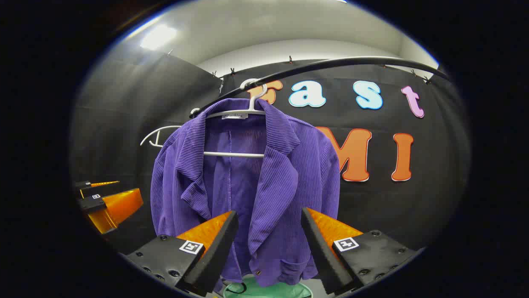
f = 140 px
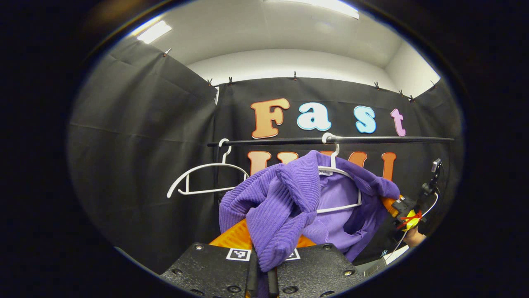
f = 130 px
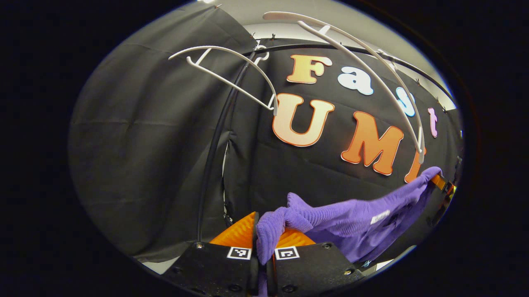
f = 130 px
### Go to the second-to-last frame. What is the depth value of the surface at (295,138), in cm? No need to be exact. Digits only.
32

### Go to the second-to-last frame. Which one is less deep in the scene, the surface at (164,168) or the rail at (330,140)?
rail at (330,140)

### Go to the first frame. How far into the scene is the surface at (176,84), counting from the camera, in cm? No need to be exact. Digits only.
85

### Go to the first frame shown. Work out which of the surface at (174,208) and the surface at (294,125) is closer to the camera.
surface at (174,208)

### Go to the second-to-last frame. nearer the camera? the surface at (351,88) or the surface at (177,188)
surface at (177,188)

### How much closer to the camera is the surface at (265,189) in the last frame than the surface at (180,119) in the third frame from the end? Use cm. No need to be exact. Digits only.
14

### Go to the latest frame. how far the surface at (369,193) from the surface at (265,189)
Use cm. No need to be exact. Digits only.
61

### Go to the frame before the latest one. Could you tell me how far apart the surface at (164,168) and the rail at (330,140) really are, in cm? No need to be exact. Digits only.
73

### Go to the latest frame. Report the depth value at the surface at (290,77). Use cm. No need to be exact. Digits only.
66

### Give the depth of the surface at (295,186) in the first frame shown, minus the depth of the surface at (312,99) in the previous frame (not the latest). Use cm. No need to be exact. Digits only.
-58

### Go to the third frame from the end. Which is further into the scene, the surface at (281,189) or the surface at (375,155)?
surface at (375,155)

